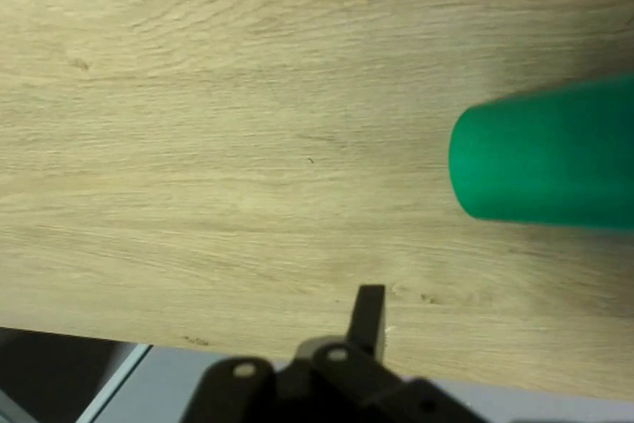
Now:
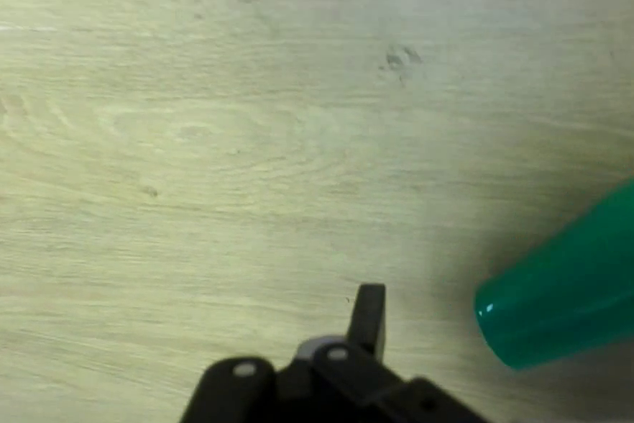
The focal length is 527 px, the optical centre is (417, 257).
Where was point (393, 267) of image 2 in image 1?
[348, 115]
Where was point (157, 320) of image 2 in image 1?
[142, 204]
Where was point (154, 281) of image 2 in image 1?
[125, 164]
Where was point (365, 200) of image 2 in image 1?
[294, 36]
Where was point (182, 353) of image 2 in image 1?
[177, 234]
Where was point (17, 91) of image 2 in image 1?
out of view
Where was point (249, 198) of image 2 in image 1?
[174, 55]
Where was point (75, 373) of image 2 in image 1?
[97, 261]
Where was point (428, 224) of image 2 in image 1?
[372, 56]
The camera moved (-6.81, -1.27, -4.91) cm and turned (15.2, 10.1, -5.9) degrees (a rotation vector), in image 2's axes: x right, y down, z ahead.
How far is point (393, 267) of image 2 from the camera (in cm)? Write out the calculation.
In image 1: (348, 115)
Lens distortion: small
Without the rotation = (348, 115) rotated by (-15.2, -10.1, 5.9) degrees = (262, 245)
Shift in x = 262 - 393 = -131 px
Pixels from centre = 262 - 417 = -155 px
Depth = (focal length * move right - pixels from centre * move ahead) / shift = (527 * (-6.81) - (-155) * (-4.91)) / (-131) = (-3588.87 - 761.05) / (-131) = -4349.92 / (-131) = 33.2 cm
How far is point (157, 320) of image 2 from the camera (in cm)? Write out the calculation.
In image 1: (142, 204)
Lens distortion: small
Without the rotation = (142, 204) rotated by (-15.2, -10.1, 5.9) degrees = (10, 310)
Shift in x = 10 - 157 = -147 px
Pixels from centre = 10 - 417 = -407 px
Depth = (focal length * move right - pixels from centre * move ahead) / shift = (527 * (-6.81) - (-407) * (-4.91)) / (-147) = (-3588.87 - 1998.37) / (-147) = -5587.24 / (-147) = 38.0 cm
